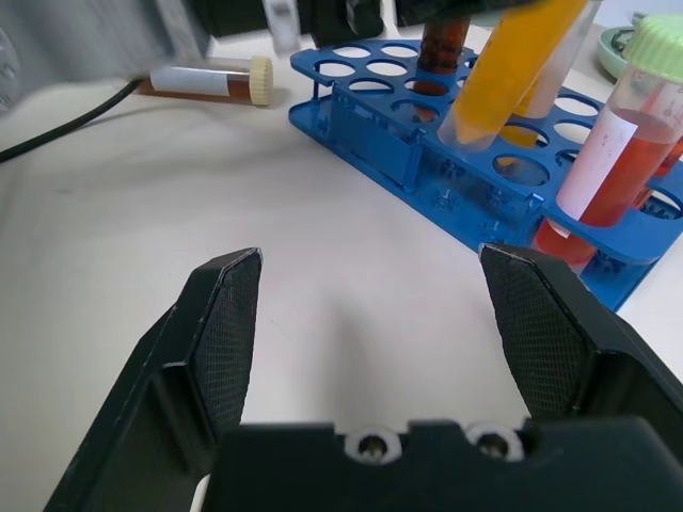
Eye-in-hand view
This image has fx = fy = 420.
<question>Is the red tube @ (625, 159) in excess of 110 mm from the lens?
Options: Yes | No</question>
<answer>Yes</answer>
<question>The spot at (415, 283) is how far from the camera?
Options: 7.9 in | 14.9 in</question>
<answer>7.9 in</answer>
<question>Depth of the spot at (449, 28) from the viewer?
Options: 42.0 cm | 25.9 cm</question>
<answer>25.9 cm</answer>
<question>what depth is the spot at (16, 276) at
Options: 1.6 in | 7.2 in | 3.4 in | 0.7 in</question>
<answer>7.2 in</answer>
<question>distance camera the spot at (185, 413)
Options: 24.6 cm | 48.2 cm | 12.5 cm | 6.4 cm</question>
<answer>6.4 cm</answer>
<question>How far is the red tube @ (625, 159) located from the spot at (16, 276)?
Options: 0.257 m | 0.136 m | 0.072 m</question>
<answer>0.257 m</answer>
